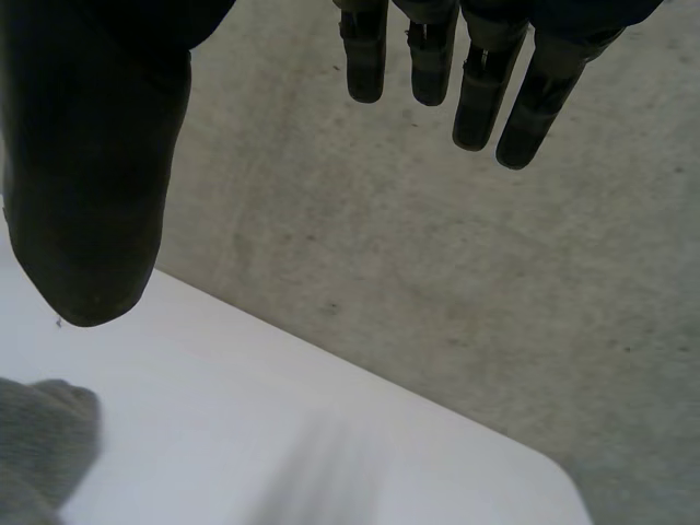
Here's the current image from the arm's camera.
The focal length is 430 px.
Which is at a greater distance from the camera, the point at (x=699, y=216) or the point at (x=200, y=158)?
=> the point at (x=200, y=158)
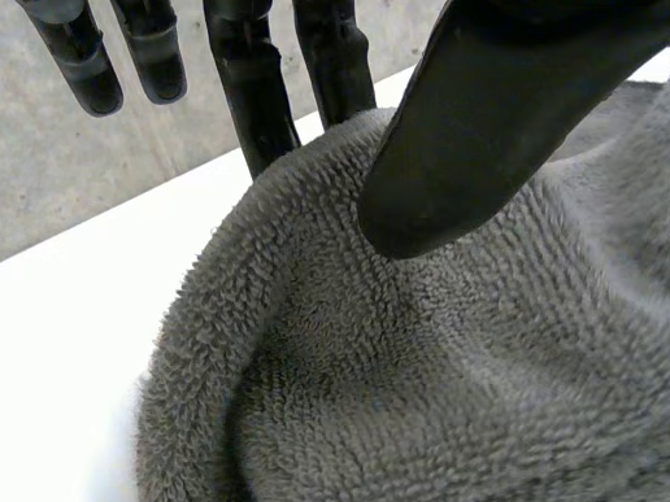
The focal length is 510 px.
Which is at a greater distance from the camera, the point at (x=22, y=378) or the point at (x=120, y=262)?
=> the point at (x=120, y=262)
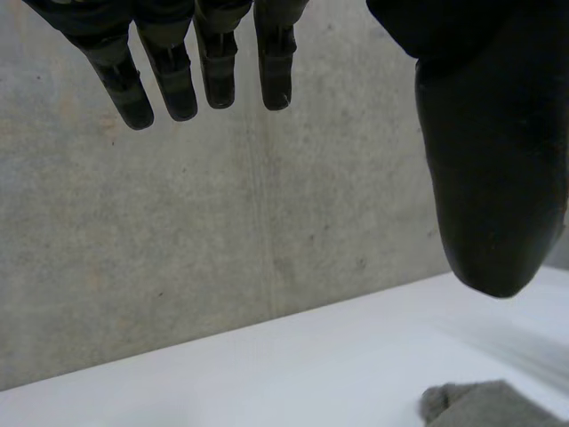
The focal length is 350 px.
Which is at a greater distance from the camera, the point at (x=172, y=363) or the point at (x=319, y=114)?
=> the point at (x=319, y=114)
